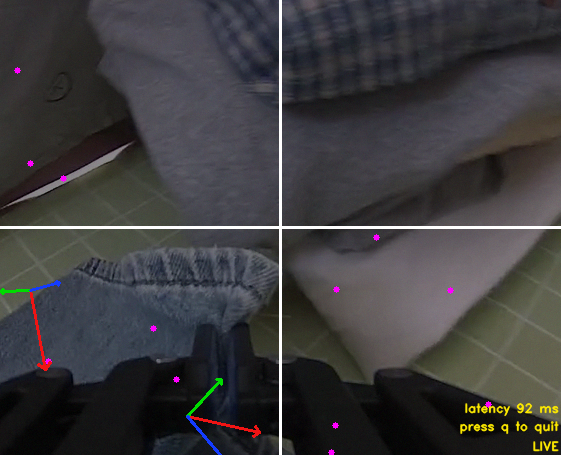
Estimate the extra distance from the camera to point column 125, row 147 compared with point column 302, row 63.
27 centimeters.
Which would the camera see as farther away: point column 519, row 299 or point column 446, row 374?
Point column 519, row 299.
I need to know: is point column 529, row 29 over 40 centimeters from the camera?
No.
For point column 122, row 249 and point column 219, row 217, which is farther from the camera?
Point column 122, row 249.
